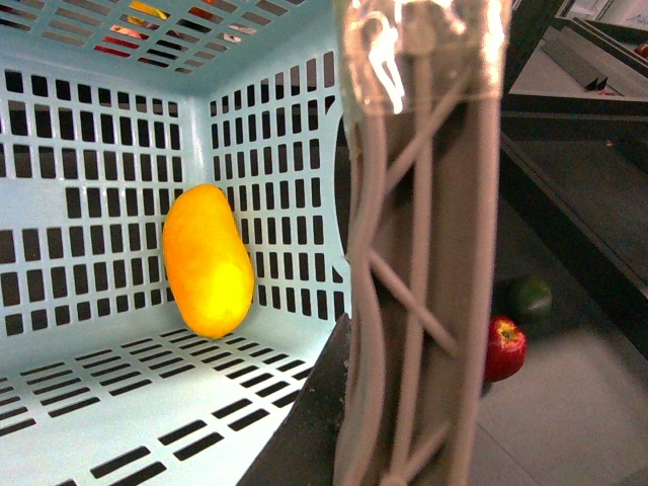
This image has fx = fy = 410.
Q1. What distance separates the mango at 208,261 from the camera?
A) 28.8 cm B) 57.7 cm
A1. A) 28.8 cm

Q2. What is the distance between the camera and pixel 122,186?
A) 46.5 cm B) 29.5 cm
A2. B) 29.5 cm

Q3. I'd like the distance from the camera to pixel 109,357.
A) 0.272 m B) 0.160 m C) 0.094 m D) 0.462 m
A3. A) 0.272 m

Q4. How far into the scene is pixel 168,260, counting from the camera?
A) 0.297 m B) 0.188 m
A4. A) 0.297 m

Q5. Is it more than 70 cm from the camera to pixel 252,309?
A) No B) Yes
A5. A) No

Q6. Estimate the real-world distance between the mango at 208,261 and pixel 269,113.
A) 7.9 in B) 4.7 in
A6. B) 4.7 in

